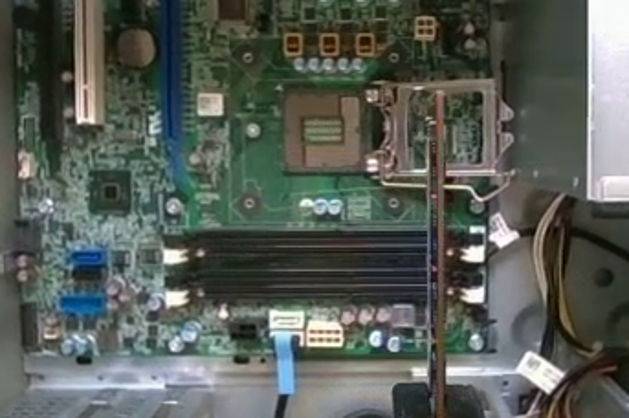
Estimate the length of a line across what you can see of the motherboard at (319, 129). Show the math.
Actual span ≈ 24.7 cm
Endpoints: (20, 120), (505, 135)
Apparent span = √((505 − 20)² + (135 − 120)²) = 485 px
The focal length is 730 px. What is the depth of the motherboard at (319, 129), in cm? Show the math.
Distance = focal length × actual span / apparent span = 730 × 24.7 / 485 = 37.2 cm
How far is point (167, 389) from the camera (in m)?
0.385
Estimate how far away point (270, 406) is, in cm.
39.1
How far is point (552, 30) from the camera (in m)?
0.280
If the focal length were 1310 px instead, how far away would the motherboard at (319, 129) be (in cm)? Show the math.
Distance = focal length × actual span / apparent span = 1310 × 24.7 / 485 = 66.7 cm
